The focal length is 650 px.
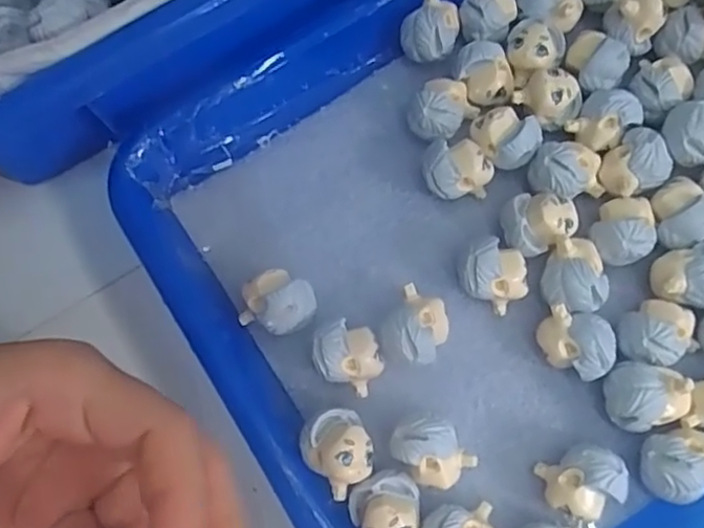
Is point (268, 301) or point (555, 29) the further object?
point (555, 29)

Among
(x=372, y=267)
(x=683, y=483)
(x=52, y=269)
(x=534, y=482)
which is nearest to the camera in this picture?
(x=683, y=483)

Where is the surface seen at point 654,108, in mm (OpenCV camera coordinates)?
(121, -62, 255)

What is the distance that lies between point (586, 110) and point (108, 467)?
0.218 metres

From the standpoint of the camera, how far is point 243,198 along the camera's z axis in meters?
0.278

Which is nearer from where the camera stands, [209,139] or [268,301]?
[268,301]

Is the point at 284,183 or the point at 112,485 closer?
the point at 112,485

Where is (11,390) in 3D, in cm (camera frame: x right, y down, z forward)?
(-8.8, 3.3, 17.2)

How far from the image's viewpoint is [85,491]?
0.619 feet

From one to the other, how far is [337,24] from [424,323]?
0.134 meters

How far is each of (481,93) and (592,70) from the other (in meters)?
0.047

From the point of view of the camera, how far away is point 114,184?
0.860ft

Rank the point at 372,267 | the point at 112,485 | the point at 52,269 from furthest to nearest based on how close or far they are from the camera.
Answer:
the point at 52,269 → the point at 372,267 → the point at 112,485

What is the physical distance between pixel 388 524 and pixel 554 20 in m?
0.210

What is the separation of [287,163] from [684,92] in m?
0.165

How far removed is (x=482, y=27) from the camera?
0.897ft

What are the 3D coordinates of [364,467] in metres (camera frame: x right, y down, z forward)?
(0.004, 0.070, 0.222)

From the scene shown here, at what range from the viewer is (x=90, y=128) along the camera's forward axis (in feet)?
0.867

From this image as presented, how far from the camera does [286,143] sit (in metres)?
0.287

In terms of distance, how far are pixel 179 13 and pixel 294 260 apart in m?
0.104

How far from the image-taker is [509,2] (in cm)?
27.8

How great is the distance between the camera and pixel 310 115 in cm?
29.0

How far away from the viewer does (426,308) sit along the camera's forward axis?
237 mm
